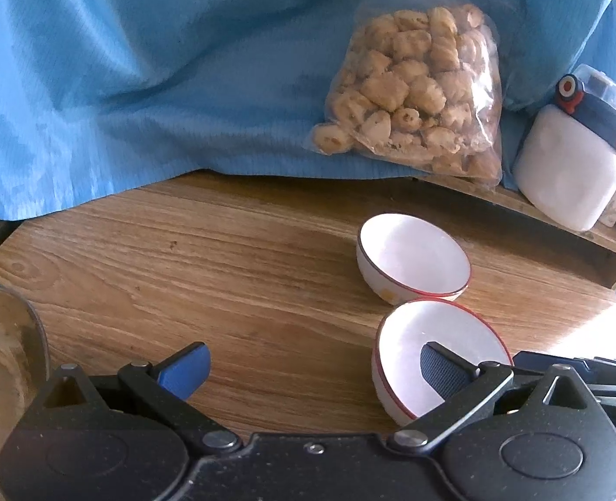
Who is nearer to the camera, the surface at (186, 472) or the surface at (174, 142)? Answer: surface at (186, 472)
Out of the surface at (331, 208) and the surface at (430, 419), which one is the farther away? Answer: surface at (331, 208)
Please tell me the depth of the surface at (408, 174) as seen from the camera. In centimetres, please. Leave out the unit. Answer: 26.0
i need the depth for the surface at (485, 256)
In centimetres, please. Leave out the unit. Answer: 29.4
depth of the surface at (130, 114)
In centimetres, please. Leave out the unit. Answer: 26.4
